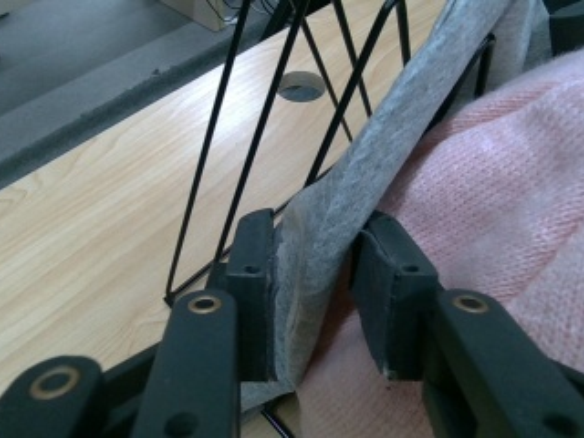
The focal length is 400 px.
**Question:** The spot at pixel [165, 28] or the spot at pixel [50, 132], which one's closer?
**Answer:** spot at pixel [50, 132]

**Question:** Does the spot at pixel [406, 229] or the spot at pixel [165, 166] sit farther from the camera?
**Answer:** spot at pixel [165, 166]

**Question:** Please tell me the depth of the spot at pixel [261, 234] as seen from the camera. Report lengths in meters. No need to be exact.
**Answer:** 0.09

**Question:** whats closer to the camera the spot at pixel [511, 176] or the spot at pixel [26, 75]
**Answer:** spot at pixel [511, 176]

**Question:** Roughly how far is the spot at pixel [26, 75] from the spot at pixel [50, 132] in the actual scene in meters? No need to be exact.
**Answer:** 0.34

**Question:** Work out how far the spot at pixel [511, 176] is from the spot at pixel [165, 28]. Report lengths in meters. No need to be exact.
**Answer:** 1.71

